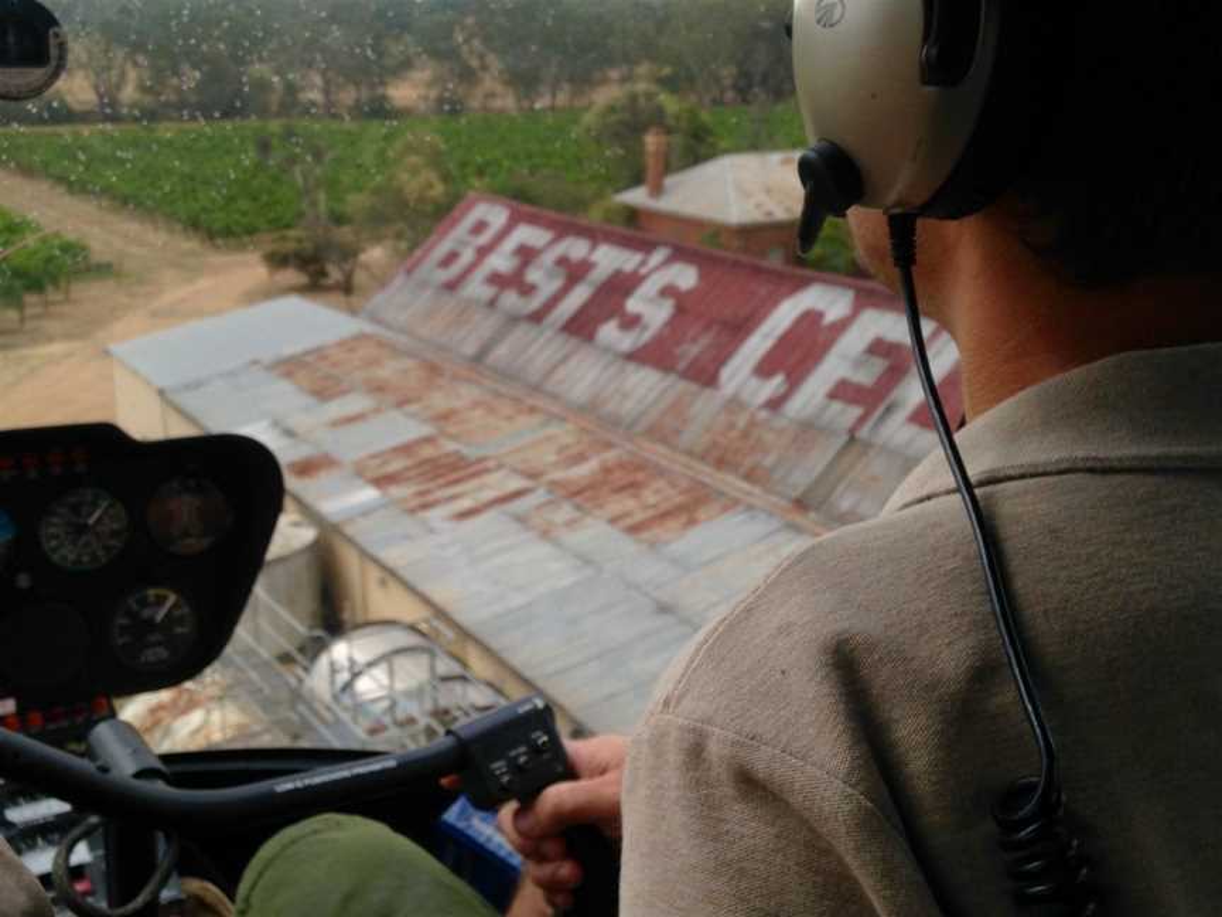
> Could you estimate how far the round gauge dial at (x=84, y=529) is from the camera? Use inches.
73.4
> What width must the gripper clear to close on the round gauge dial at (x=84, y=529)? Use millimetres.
80
